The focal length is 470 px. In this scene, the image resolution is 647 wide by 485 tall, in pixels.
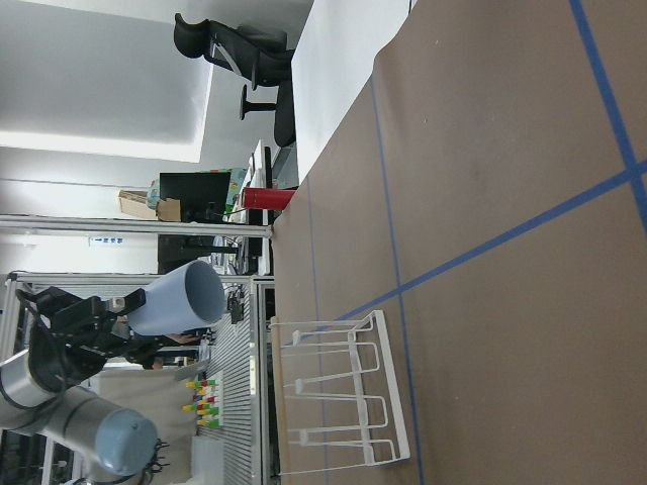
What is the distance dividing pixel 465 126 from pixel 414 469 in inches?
15.70

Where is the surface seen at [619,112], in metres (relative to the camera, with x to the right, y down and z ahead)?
(0.239, -0.104, 0.376)

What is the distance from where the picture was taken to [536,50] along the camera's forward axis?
1.533 ft

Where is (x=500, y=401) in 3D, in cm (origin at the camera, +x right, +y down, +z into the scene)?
(16.5, 15.0, 43.4)

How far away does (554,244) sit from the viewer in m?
0.410

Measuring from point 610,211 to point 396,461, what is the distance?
1.227 feet

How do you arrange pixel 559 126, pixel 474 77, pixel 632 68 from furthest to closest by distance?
pixel 474 77 > pixel 559 126 > pixel 632 68

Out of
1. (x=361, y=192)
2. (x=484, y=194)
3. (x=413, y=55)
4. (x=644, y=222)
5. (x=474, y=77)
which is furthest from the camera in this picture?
(x=361, y=192)

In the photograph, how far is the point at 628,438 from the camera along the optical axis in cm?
32.8

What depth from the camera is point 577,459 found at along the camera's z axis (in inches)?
14.07

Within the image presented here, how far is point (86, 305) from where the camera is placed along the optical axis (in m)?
0.535

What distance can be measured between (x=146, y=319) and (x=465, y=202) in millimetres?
392

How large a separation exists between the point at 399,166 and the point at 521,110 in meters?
0.209

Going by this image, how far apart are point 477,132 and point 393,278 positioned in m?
0.216

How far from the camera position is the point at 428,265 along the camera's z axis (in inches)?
22.24

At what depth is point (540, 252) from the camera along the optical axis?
1.383 ft

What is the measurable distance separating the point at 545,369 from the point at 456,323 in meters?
0.119

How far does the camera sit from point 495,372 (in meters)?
0.446

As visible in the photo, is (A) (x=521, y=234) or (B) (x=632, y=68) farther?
(A) (x=521, y=234)

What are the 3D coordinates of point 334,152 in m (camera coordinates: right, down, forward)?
(0.019, -0.166, 0.871)

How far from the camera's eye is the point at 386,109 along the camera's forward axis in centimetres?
71.0

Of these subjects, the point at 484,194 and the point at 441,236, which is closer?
the point at 484,194

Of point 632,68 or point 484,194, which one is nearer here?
point 632,68
